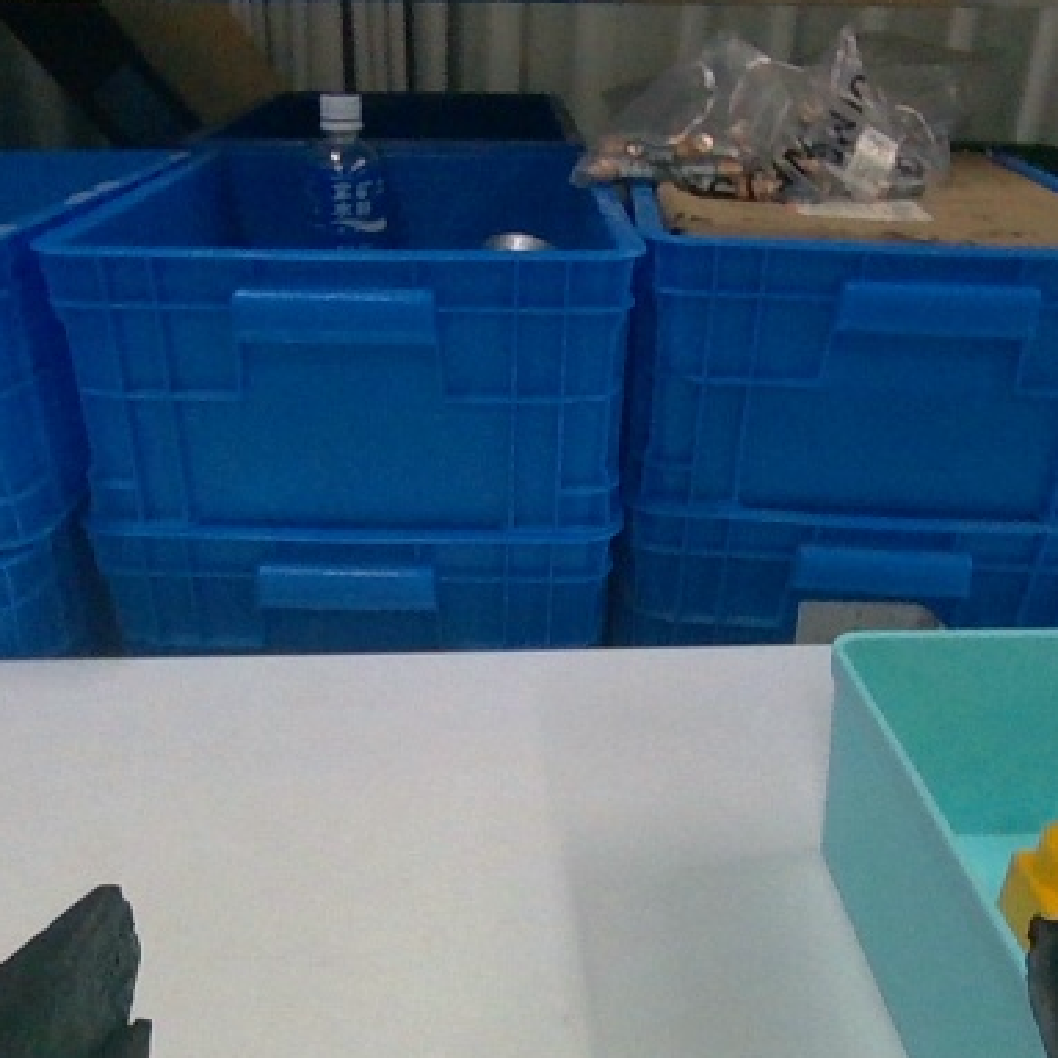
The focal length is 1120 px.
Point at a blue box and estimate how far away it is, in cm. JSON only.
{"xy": [424, 385], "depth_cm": 59.8}
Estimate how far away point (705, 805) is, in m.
0.510
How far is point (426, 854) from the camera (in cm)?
48.1
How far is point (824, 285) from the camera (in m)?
0.606
